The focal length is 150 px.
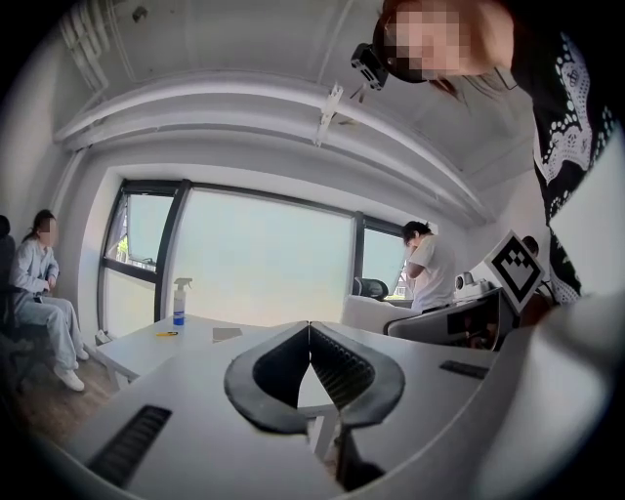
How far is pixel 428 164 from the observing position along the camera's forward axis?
0.907 meters

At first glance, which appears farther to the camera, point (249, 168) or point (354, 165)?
point (354, 165)

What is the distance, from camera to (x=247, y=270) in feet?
3.614

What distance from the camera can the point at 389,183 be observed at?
3.647 ft

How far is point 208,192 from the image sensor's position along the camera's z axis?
3.543 feet

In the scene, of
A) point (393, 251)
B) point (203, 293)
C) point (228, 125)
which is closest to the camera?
point (228, 125)

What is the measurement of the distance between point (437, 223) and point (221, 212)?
6.799 feet

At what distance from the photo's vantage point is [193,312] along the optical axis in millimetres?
952

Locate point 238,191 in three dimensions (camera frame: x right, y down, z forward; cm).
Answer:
(-59.2, -48.4, 108.4)

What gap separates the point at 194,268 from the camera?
99.8 cm

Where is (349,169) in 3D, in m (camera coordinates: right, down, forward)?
(0.295, -0.634, 1.035)

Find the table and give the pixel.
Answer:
(137, 350)

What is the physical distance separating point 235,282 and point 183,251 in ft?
1.735

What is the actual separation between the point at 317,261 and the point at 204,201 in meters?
1.115

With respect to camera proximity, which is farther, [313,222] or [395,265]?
[395,265]

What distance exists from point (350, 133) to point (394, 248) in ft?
3.988

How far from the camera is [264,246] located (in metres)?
1.154

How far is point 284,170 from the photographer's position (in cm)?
91.0
